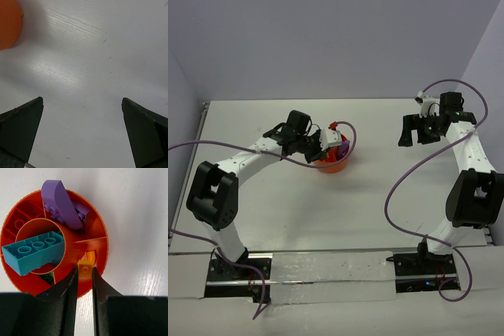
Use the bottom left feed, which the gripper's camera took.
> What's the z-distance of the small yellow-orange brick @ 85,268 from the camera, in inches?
6 inches
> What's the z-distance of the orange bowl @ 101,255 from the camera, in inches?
7 inches
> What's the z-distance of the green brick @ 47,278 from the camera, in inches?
9 inches
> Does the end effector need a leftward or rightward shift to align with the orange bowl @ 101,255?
right
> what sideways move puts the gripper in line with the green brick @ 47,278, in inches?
left by 3 inches
